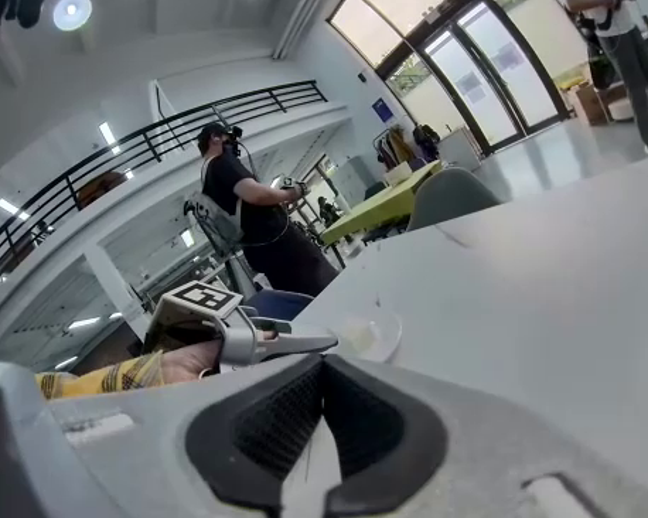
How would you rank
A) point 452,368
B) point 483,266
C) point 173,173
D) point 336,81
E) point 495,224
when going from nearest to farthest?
point 452,368 → point 483,266 → point 495,224 → point 173,173 → point 336,81

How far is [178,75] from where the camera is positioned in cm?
271.1

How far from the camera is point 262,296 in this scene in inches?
32.45

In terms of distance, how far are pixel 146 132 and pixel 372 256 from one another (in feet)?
12.341

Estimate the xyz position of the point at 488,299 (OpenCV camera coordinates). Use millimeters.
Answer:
(176, 45, 196)

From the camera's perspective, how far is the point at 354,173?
4394mm

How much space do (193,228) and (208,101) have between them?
2417mm

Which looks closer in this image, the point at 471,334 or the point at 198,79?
the point at 471,334

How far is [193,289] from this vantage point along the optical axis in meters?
0.203

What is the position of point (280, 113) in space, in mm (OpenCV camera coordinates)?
(-742, -2480, 3185)

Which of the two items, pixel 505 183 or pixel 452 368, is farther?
pixel 505 183

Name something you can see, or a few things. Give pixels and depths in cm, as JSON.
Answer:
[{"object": "plate", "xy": [368, 338], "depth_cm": 27.8}]

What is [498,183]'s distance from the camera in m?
2.052

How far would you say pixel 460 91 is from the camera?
263.1 cm

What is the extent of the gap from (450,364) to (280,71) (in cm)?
556.0

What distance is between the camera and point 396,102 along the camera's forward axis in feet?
10.812

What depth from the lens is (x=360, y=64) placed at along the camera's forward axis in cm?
314.6

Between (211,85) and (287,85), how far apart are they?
151.1 cm
